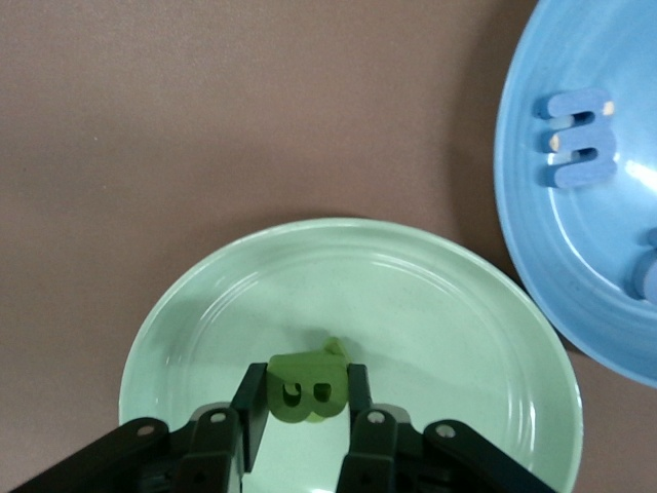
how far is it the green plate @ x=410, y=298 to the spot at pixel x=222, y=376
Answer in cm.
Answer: approximately 9.7 centimeters
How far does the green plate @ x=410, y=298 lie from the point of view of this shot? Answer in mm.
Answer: approximately 177 millimeters
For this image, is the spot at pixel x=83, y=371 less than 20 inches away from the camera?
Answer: yep
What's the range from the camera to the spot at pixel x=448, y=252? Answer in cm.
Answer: approximately 14.9 centimeters
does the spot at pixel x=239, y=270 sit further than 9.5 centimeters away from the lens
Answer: yep
